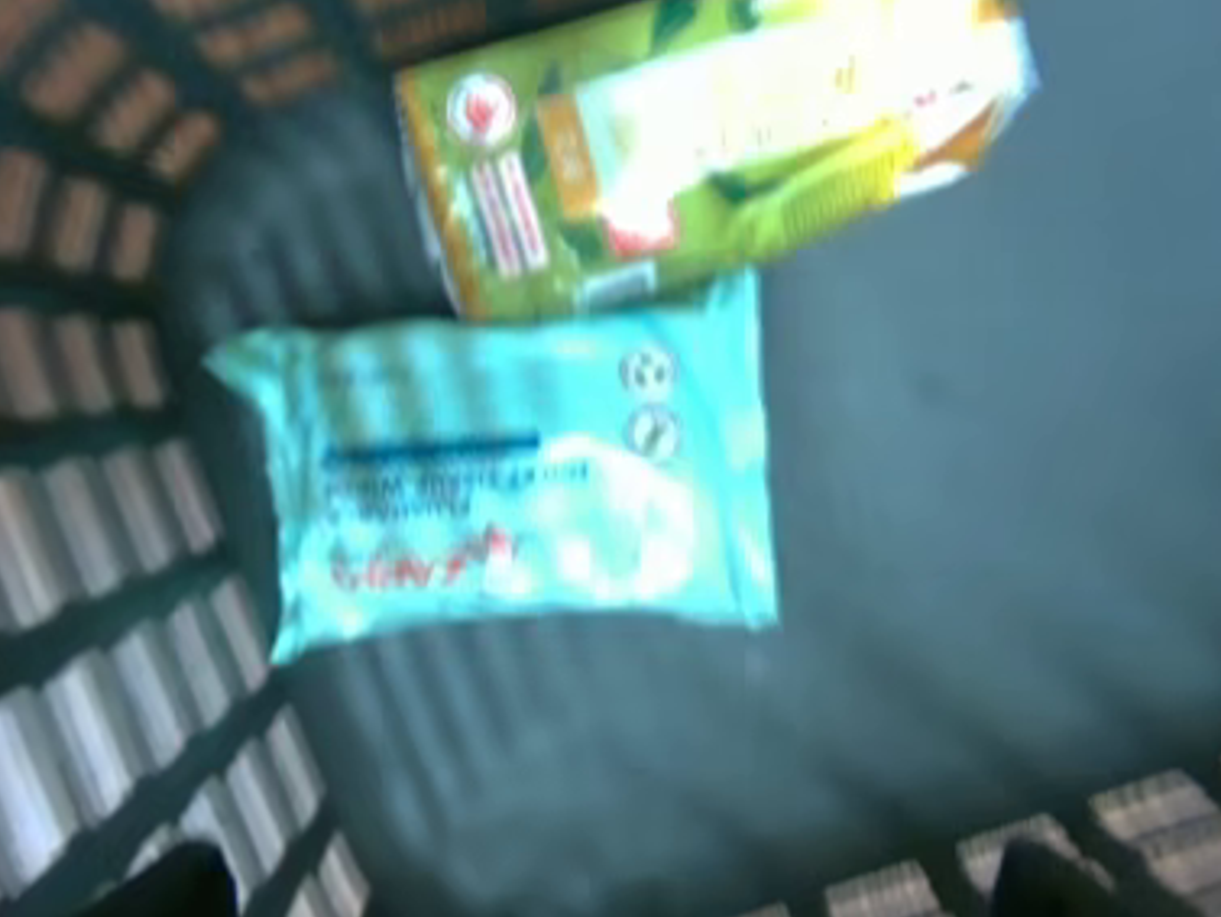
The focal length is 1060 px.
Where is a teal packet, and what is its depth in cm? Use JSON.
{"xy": [519, 468], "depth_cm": 24.7}
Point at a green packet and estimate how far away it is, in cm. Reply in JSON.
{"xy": [649, 144], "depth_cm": 22.2}
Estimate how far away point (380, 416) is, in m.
0.24
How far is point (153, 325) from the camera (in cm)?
25.0
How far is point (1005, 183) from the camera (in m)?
0.27
